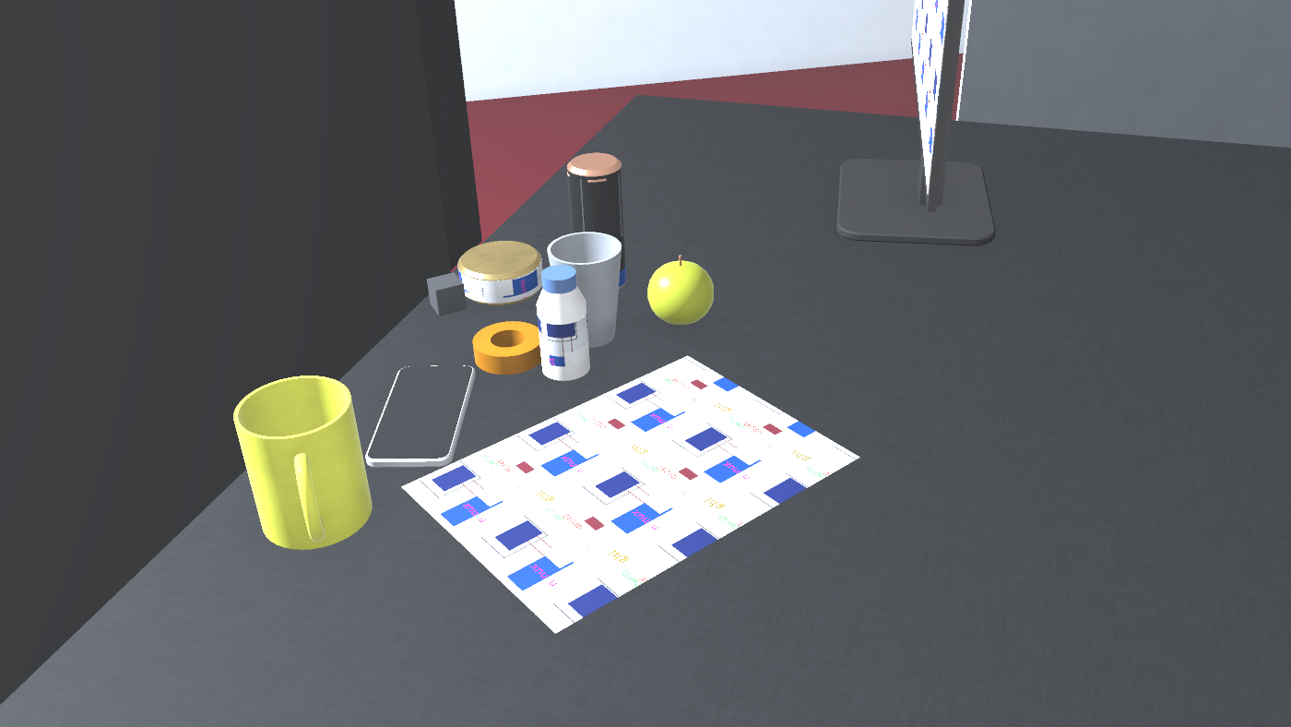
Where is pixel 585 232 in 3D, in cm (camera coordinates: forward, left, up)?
(107.6, 5.7, 12.3)

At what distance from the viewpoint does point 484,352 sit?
1037 mm

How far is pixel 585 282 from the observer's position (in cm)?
103.1

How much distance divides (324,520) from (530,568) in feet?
0.510

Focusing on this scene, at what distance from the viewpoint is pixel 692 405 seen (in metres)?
0.987

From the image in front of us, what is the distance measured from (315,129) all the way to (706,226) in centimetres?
60.0

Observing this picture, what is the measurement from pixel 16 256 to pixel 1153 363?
42.33 inches

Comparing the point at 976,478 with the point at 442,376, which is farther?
the point at 442,376

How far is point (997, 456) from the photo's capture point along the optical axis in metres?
0.913

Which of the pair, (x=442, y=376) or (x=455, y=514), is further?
(x=442, y=376)

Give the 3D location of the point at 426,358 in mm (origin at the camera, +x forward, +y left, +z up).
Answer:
(1069, 204, 5)

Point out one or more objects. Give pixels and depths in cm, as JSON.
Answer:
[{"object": "mug", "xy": [304, 461], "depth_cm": 78.9}]

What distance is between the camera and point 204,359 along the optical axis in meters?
1.408

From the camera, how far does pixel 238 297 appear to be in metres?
1.453

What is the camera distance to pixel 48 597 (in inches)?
48.23

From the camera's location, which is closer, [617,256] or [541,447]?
[541,447]

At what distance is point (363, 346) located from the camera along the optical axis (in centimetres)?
175.5

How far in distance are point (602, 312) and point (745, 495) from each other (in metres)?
0.258
